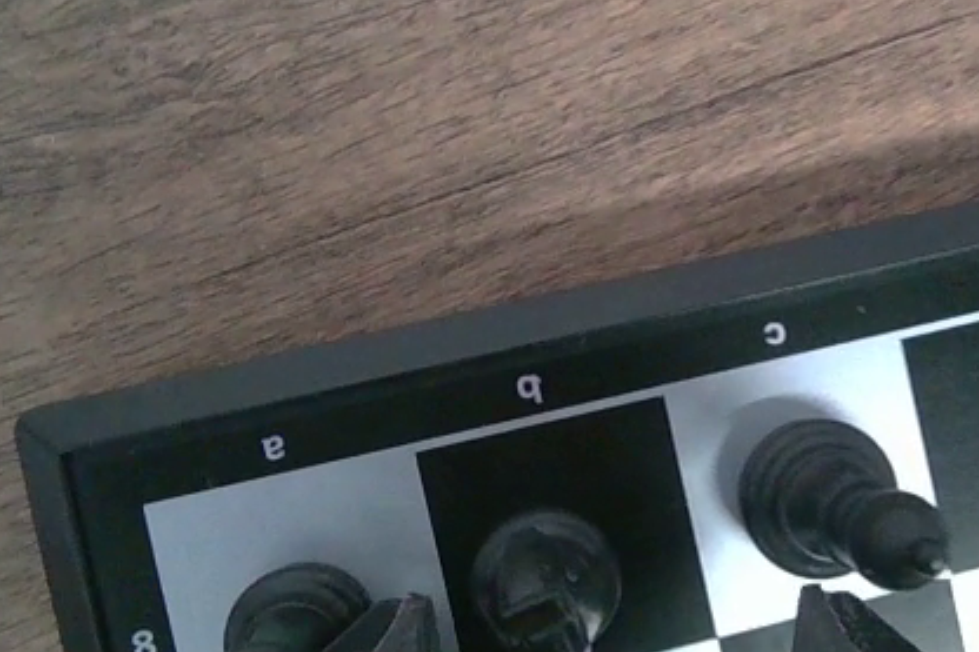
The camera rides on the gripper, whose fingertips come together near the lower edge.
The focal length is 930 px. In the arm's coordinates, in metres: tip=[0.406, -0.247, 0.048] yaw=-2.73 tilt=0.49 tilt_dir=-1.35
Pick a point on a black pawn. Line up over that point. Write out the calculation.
Black pawn: at (827, 511)
Spot straight below the gripper: (612, 626)
Gap right in the image: about 0.022 m
Gap up in the image: about 0.013 m
Image right, in the arm's axes = (cos(yaw), sin(yaw)) = (cos(-2.73), sin(-2.73)) = (-0.916, -0.400)
Image up, in the arm's axes = (-sin(yaw), cos(yaw)) = (0.400, -0.916)
Move = gap right * image right + gap up * image up = 0.022 * (-0.916, -0.400) + 0.013 * (0.400, -0.916) = (-0.015, -0.021) m
New position = tip + move = (0.406, -0.247) + (-0.015, -0.021) = (0.391, -0.268) m
Distance to move = sqrt((-0.015)^2 + (-0.021)^2) = 0.026 m
Lined up already (within 0.02 m)? 0.026 >= 0.02, so no
